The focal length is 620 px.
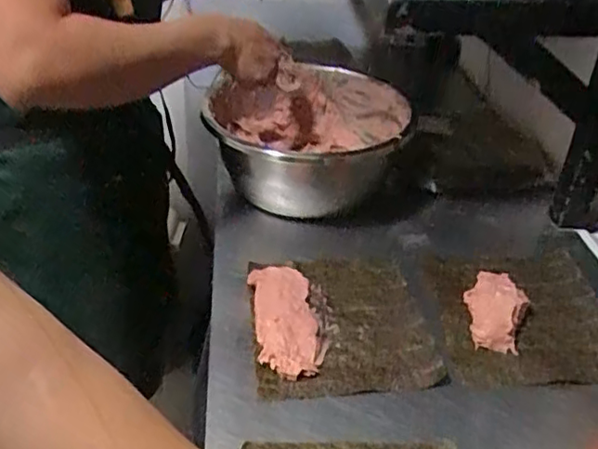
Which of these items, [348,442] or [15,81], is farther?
[15,81]

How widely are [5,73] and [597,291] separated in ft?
2.20

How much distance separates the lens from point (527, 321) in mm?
665

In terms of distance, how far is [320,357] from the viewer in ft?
2.05

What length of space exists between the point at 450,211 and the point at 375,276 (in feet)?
0.76

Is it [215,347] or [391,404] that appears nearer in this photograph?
[391,404]

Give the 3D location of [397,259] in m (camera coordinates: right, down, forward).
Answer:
(0.124, 0.044, 0.773)

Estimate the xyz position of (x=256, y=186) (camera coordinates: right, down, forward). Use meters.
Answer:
(-0.056, -0.051, 0.823)

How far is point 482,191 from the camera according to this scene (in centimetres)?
83.2

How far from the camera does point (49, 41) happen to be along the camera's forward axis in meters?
0.60

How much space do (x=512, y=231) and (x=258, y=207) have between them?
35.6cm

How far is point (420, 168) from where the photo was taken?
0.90 meters

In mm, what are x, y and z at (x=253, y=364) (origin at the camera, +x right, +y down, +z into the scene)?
(-46, 141, 622)

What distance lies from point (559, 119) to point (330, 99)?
0.41 m

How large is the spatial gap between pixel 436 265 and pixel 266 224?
0.24 meters

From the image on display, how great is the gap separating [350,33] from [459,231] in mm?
671

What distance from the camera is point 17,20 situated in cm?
59.7

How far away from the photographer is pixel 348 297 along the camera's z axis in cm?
72.4

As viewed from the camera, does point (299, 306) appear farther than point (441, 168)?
No

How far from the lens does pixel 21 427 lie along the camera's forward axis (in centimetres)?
21.8

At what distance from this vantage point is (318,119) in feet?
3.43

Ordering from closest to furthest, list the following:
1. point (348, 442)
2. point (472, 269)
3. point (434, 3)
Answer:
point (348, 442) → point (434, 3) → point (472, 269)

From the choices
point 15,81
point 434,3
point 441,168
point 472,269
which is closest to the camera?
point 15,81
